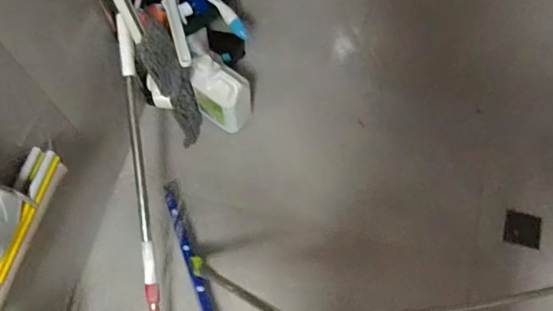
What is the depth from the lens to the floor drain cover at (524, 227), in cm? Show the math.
Edge pixels: (503, 225), (541, 233)
Actual span across the line of sight ≈ 11.5 cm
Span in the image = sqrt((541 - 503)^2 + (233 - 225)^2) = 39 px
Focal length ≈ 460 px
Distance from the camera = focal length * actual span / span in the image = 460 * 11.5 / 39 = 135.6 cm
